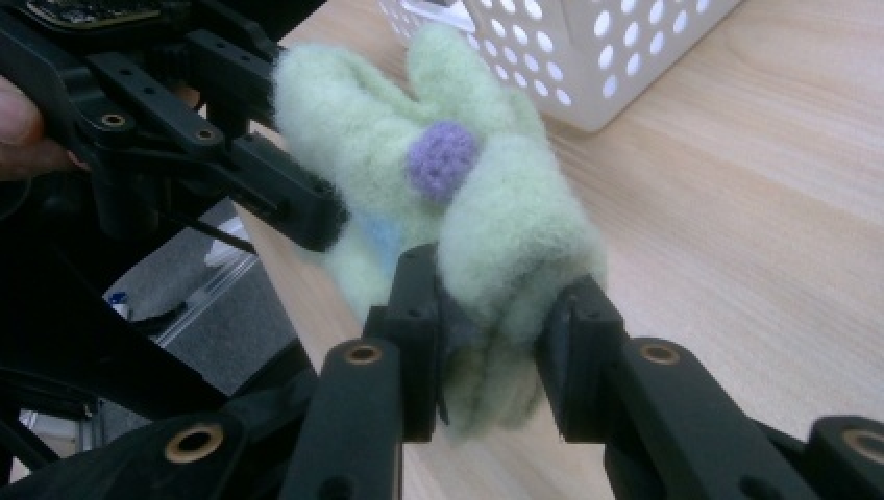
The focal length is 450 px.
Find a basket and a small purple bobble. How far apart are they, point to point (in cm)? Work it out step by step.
Basket: pixel (580, 51), depth ≈ 17.7 cm
Small purple bobble: pixel (443, 153), depth ≈ 8.9 cm
Offset across the image ≈ 8.0 cm
Depth offset = 17.7 − 8.9 = 8.8 cm
Straight-line distance = √(offset across the image² + depth offset²) = √(8.0² + 8.8²) = 11.9 cm
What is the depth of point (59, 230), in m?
0.316
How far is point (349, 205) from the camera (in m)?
0.108
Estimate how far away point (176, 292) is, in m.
1.415
